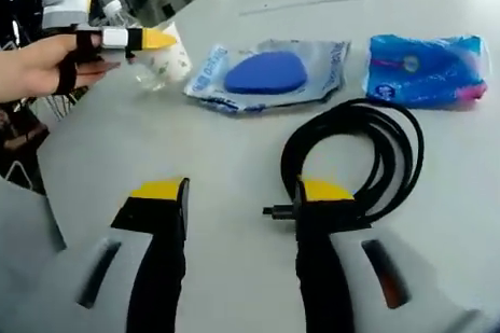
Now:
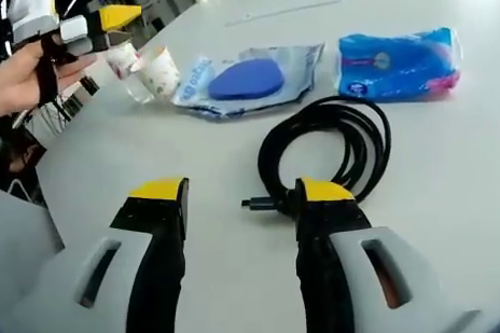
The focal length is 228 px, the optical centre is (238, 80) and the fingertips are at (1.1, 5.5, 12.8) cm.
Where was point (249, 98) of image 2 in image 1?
[269, 93]
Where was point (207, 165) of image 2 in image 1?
[221, 164]
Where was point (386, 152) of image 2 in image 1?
[418, 162]
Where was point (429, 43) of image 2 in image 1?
[458, 50]
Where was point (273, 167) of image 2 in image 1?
[296, 171]
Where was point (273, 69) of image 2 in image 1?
[295, 64]
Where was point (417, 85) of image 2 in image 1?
[446, 93]
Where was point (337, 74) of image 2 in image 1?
[365, 75]
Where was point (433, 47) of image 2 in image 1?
[462, 55]
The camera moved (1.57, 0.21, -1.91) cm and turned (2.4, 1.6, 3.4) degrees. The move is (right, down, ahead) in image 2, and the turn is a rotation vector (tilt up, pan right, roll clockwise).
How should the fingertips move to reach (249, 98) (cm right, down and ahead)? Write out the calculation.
In image 1: (269, 93)
Lens distortion: small
With the camera's turn undone = (269, 93) rotated by (-2.4, -1.6, -3.4) degrees = (264, 101)
Shift in x = 264 - 249 = 15 px
Pixels from centre = 264 - 238 = 26 px
Depth = (focal length * move right - pixels from centre * move ahead) / shift = (228 * 1.57 - 26 * (-1.91)) / 15 = (357.96 - (-49.66)) / 15 = 407.62 / 15 = 27.2 cm
Right of the camera = (x - centre x) * depth / focal length = (249 - 238) * 27.2 / 228 = 1.3 cm
Down from the camera = (y - centre y) * depth / focal length = (98 - 80) * 27.2 / 228 = 2.1 cm
Offset = (right, down, depth) - fingertips = (1.3, 2.1, 27.2) - (1.1, 5.5, 12.8) = (0.2, -3.4, 14.4) cm
Between the fingers? no
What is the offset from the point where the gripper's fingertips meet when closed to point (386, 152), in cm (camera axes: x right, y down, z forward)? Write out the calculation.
In image 1: (418, 162)
Lens distortion: too large to triangulate
Depth ~ 12.4 cm
Right of the camera ~ 9.9 cm
Down from the camera ~ 4.8 cm
Offset = (right, down, depth) - fingertips = (9.9, 4.8, 12.4) - (1.1, 5.5, 12.8) = (8.8, -0.7, -0.4) cm
Between the fingers? no
